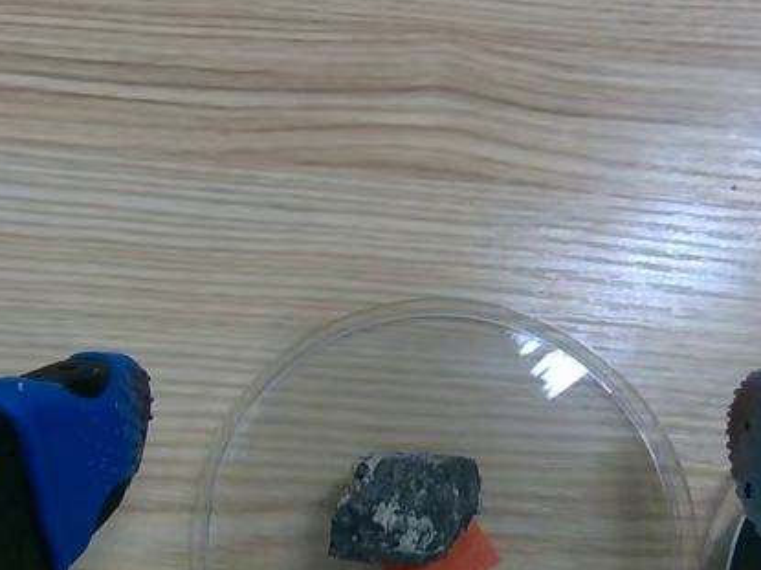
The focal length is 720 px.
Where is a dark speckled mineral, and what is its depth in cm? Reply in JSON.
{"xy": [402, 506], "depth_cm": 12.1}
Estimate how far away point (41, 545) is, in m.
0.09
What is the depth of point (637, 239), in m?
0.15
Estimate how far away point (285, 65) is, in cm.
16.0
